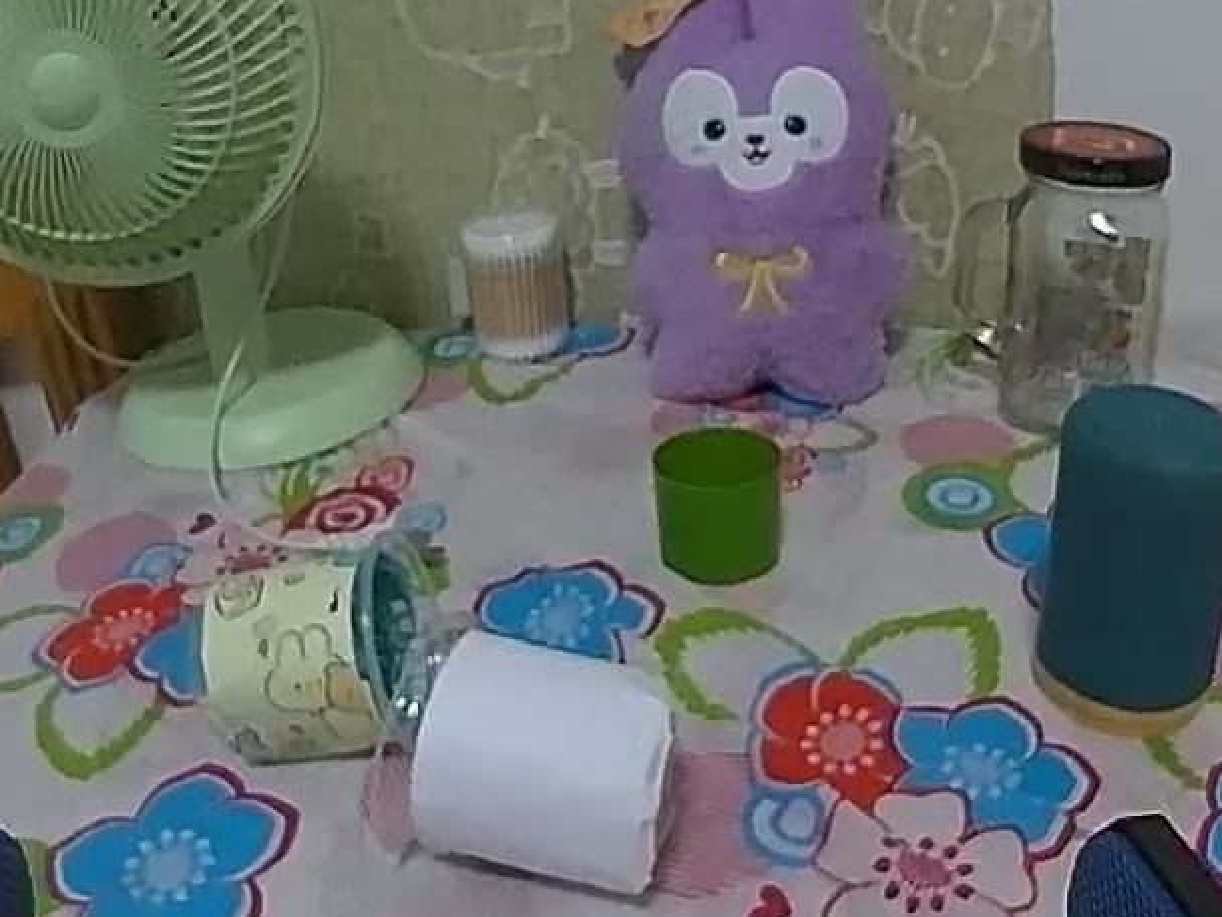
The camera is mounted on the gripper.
### Could you tell me whether the small green plastic cup seen at column 720, row 505 would fit into a gap 7 centimetres wide? (Y/N)
Y

### What distance separates the small green plastic cup seen at column 720, row 505 from the camera? Round it.
47 centimetres

